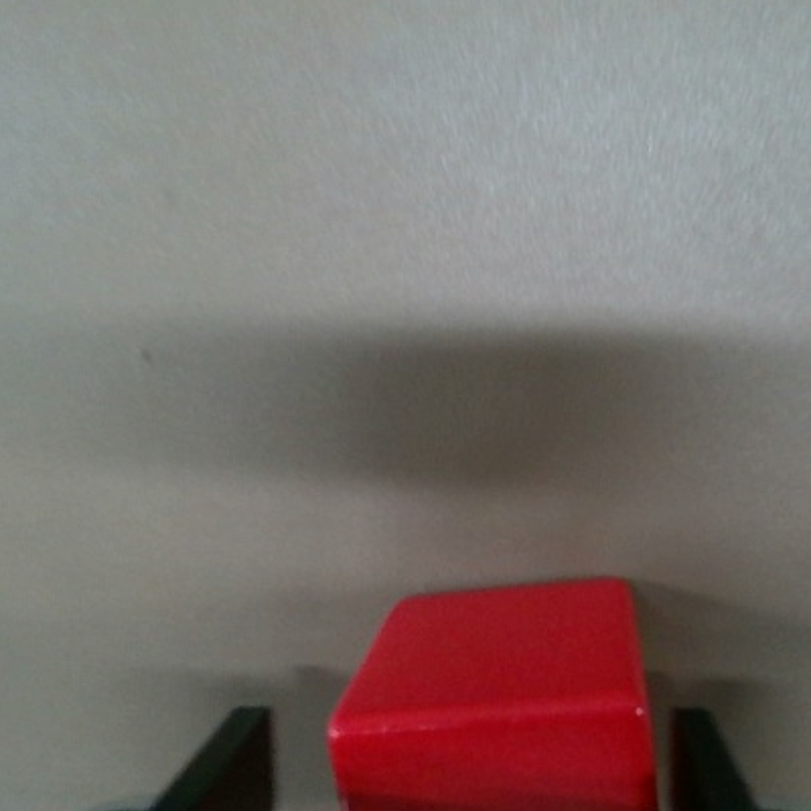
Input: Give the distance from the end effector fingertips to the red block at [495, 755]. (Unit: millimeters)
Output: Approximately 50mm.
